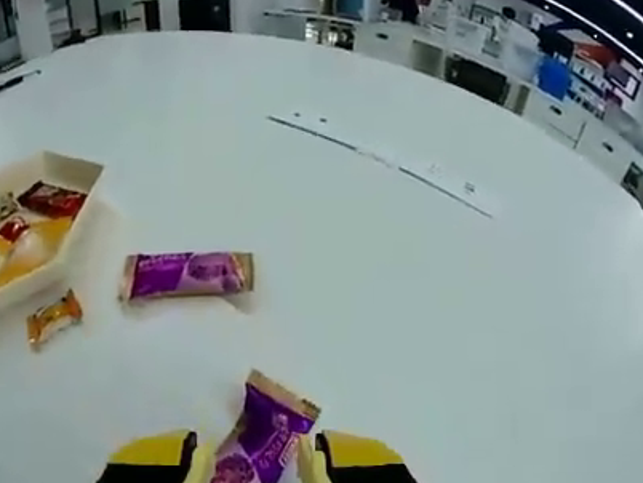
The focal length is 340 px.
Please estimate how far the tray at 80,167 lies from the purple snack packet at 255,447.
27.9 cm

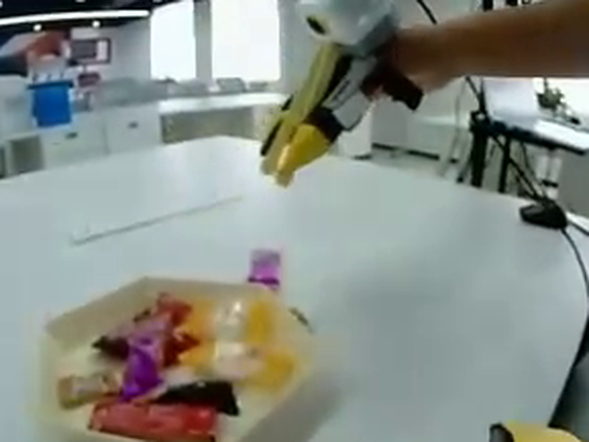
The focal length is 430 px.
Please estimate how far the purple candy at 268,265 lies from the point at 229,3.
577.6 cm

